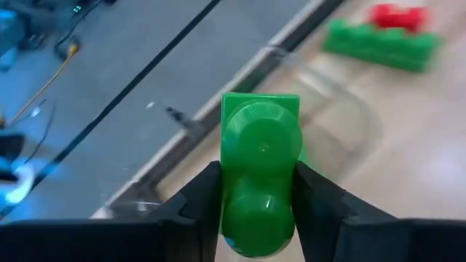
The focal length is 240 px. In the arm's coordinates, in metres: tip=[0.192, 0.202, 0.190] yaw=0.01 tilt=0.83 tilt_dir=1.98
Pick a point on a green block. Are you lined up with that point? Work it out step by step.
Green block: at (260, 175)
Going straight down, the gripper lands at: (256, 174)
Gap right in the image ≈ 0.009 m
Gap up in the image ≈ -0.005 m
Image right, in the arm's axes = (cos(yaw), sin(yaw)) = (cos(0.01), sin(0.01)) = (1.000, 0.010)
Image up, in the arm's axes = (-sin(yaw), cos(yaw)) = (-0.010, 1.000)
Move = gap right × image right + gap up × image up = 0.009 × (1.000, 0.010) + (-0.005) × (-0.010, 1.000) = (0.009, -0.005) m
Goal = tip + move = (0.192, 0.202) + (0.009, -0.005) = (0.201, 0.197) m
Length of the move = √(0.009² + (-0.005)²) = 0.010 m
Lined up (within 0.02 m)? 0.010 < 0.02, so yes
